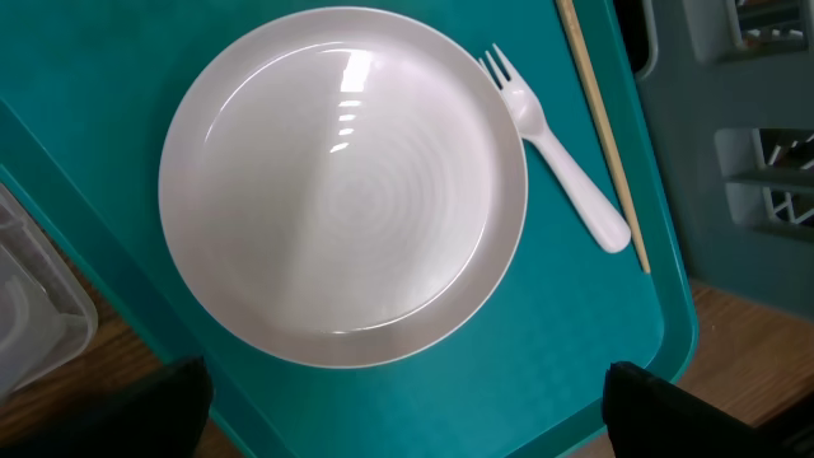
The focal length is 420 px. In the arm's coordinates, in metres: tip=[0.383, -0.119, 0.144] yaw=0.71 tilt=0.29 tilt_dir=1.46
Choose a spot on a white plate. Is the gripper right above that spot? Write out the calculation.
White plate: at (344, 177)
Where the gripper would land: (351, 226)
Offset right in the picture ≈ -0.003 m
Offset up in the picture ≈ 0.027 m
Picture right, in the arm's axes = (cos(yaw), sin(yaw)) = (cos(0.71), sin(0.71)) = (0.758, 0.652)
Picture up, in the arm's axes = (-sin(yaw), cos(yaw)) = (-0.652, 0.758)
Move = offset right × picture right + offset up × picture up = -0.003 × (0.758, 0.652) + 0.027 × (-0.652, 0.758) = (-0.020, 0.019) m
Target = tip + move = (0.383, -0.119) + (-0.020, 0.019) = (0.363, -0.100) m
Distance to move = √((-0.020)² + 0.019²) = 0.028 m
Lined up (within 0.02 m)? 0.028 ≥ 0.02, so no
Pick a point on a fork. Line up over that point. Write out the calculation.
Fork: at (608, 229)
Where the gripper would land: (351, 226)
Offset right in the picture ≈ 0.163 m
Offset up in the picture ≈ -0.008 m
Picture right, in the arm's axes = (cos(yaw), sin(yaw)) = (cos(0.71), sin(0.71)) = (0.758, 0.652)
Picture up, in the arm's axes = (-sin(yaw), cos(yaw)) = (-0.652, 0.758)
Move = offset right × picture right + offset up × picture up = 0.163 × (0.758, 0.652) + (-0.008) × (-0.652, 0.758) = (0.129, 0.100) m
Target = tip + move = (0.383, -0.119) + (0.129, 0.100) = (0.512, -0.019) m
Distance to move = √(0.129² + 0.100²) = 0.163 m
Lined up already (within 0.02 m)? 0.163 ≥ 0.02, so no
